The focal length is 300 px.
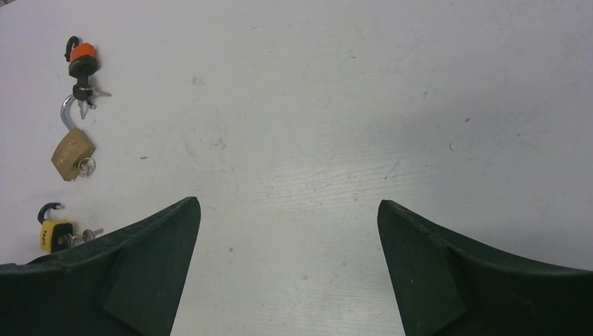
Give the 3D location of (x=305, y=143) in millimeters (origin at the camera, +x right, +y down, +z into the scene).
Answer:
(12, -27, 336)

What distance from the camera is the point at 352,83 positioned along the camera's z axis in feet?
1.068

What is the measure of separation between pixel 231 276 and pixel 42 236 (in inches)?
11.99

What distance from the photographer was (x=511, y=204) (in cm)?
26.0

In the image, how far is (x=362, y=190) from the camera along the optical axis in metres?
0.307

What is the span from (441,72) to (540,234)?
16.7 centimetres

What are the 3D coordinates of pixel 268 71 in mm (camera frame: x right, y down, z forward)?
(-32, -116, 365)

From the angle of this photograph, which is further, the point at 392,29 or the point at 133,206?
the point at 133,206

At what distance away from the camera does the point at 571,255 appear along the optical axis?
0.793 ft

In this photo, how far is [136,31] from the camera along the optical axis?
1.504 ft

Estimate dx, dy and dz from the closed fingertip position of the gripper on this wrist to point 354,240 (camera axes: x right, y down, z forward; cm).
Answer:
(6.3, 5.4, 15.4)

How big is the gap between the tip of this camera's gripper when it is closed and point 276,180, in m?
0.194

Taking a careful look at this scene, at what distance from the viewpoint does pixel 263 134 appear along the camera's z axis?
35.6cm

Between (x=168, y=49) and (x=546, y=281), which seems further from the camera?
(x=168, y=49)

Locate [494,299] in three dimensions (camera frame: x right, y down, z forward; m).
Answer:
(0.042, 0.028, 0.063)

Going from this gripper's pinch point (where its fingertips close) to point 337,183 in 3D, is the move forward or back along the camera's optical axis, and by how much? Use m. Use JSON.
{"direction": "forward", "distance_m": 0.168}

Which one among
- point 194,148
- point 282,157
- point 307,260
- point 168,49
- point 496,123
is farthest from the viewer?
point 168,49

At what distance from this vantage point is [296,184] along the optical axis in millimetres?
333

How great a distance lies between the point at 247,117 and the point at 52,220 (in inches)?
14.41

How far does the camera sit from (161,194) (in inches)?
15.67

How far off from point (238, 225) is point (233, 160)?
0.251ft

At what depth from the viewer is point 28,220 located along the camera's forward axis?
19.22 inches

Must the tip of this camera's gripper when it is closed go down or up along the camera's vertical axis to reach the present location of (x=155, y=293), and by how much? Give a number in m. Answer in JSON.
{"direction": "down", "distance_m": 0.024}

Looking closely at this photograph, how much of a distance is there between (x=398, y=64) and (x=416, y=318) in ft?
0.883

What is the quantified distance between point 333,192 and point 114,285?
0.838 ft

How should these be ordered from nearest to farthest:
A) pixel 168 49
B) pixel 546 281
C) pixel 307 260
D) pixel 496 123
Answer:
pixel 546 281 < pixel 496 123 < pixel 307 260 < pixel 168 49

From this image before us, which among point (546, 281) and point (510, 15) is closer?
point (546, 281)
